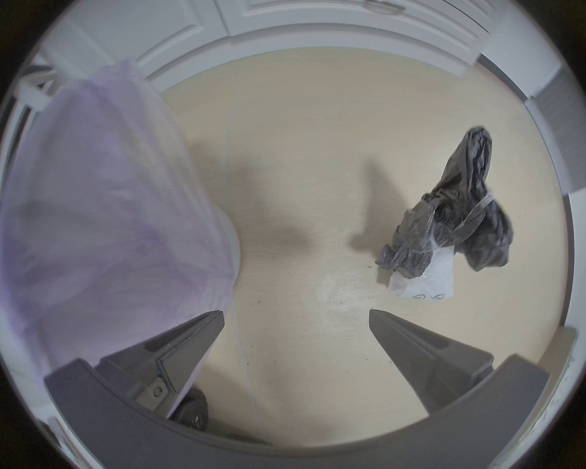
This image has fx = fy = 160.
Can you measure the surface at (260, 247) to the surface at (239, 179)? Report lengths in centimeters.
12.1 centimeters

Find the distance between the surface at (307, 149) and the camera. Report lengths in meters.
0.244 meters

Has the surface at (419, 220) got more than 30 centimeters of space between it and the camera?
no

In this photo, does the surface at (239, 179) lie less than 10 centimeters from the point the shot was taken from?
no

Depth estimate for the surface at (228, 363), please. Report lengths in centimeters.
21.9 centimeters

